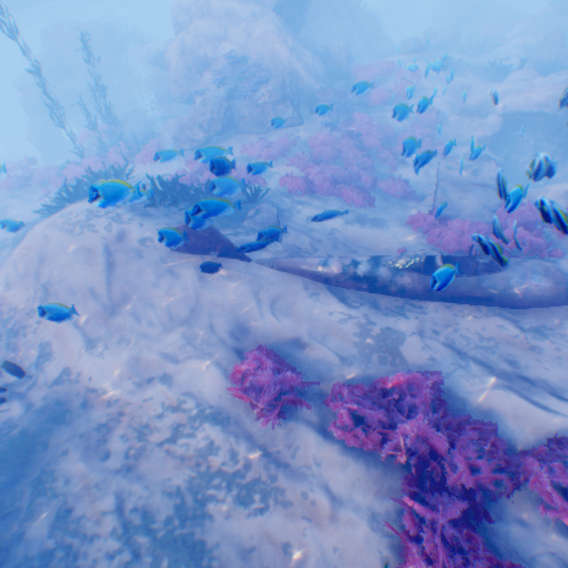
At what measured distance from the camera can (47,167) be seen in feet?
75.3

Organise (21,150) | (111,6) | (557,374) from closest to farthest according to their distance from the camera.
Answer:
(557,374), (21,150), (111,6)

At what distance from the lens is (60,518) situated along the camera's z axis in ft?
19.6

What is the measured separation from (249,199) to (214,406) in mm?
7226

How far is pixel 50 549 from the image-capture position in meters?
5.69

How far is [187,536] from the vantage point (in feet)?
18.4

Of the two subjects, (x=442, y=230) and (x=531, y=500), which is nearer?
(x=531, y=500)

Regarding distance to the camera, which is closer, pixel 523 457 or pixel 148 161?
pixel 523 457

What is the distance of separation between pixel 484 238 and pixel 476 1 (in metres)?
43.4

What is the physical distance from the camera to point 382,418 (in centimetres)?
601

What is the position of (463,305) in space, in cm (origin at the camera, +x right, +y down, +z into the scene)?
(399, 49, 861)

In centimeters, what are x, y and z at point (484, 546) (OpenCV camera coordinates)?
(254, 333, 490)

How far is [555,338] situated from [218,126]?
641 inches

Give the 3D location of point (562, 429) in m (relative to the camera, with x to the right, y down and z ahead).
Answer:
(4.43, 2.31, 6.14)

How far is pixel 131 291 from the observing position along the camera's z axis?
9033 mm

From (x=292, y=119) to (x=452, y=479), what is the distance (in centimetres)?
1642

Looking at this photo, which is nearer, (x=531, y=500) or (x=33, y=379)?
(x=531, y=500)

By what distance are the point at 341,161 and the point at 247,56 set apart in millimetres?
9106

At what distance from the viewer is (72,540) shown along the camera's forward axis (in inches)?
225

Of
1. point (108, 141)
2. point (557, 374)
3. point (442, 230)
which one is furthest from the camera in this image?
point (108, 141)

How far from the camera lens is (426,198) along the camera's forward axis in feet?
47.9

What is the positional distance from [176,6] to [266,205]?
22.1 m

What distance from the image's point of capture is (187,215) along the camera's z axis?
7.02 meters
